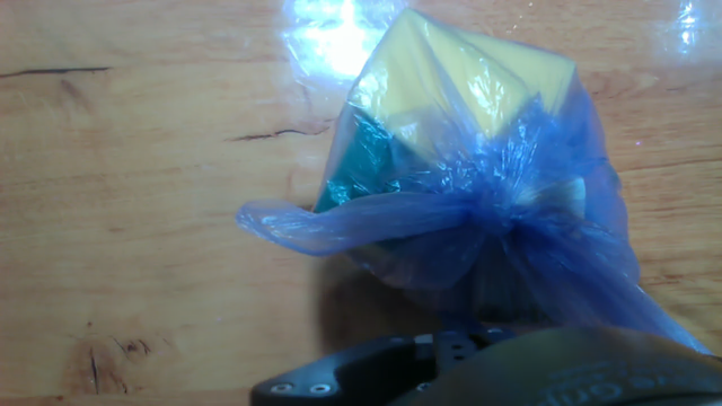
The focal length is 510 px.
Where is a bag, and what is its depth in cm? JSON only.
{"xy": [469, 204], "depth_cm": 31.1}
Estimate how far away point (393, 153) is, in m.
0.336
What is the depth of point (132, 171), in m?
0.412
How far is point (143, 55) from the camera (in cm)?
39.7
